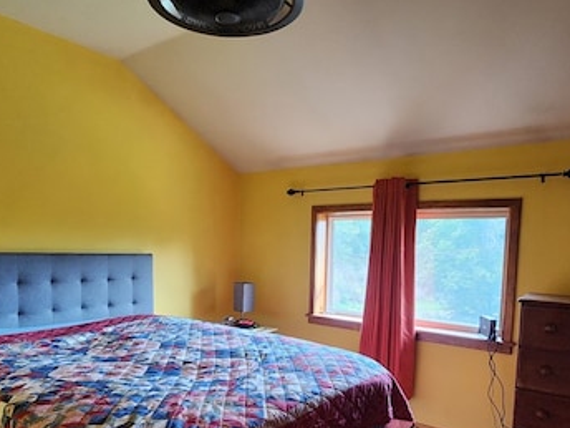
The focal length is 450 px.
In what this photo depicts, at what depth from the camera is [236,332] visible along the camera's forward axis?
2636 millimetres

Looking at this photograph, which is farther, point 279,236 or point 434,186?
point 279,236

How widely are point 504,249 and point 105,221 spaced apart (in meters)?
2.75

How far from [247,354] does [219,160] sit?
238 centimetres

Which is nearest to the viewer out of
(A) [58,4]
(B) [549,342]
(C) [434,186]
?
(B) [549,342]

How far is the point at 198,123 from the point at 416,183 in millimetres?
1824

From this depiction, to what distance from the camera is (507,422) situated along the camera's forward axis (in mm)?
2667

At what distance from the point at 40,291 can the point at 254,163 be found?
204 centimetres

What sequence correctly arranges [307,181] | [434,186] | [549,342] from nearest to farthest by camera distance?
[549,342], [434,186], [307,181]

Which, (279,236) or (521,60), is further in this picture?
(279,236)

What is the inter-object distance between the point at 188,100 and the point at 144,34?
2.16ft

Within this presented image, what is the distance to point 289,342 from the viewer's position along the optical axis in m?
2.39

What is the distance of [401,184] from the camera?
10.4 ft

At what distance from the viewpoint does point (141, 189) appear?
3.50 meters

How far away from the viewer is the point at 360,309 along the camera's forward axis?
3.60 metres

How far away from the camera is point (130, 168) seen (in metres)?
3.43

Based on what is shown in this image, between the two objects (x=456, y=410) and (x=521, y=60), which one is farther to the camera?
(x=456, y=410)

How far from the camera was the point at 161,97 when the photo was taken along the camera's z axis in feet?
12.0

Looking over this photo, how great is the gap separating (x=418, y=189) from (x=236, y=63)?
1487 millimetres

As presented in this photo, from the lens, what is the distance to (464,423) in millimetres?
2819

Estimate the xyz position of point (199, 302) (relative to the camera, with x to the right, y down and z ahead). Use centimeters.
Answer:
(-76, 81, 391)

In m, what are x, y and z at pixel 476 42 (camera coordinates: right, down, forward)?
(0.96, -0.83, 2.38)

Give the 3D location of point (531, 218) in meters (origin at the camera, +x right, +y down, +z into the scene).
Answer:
(1.53, 0.04, 2.77)
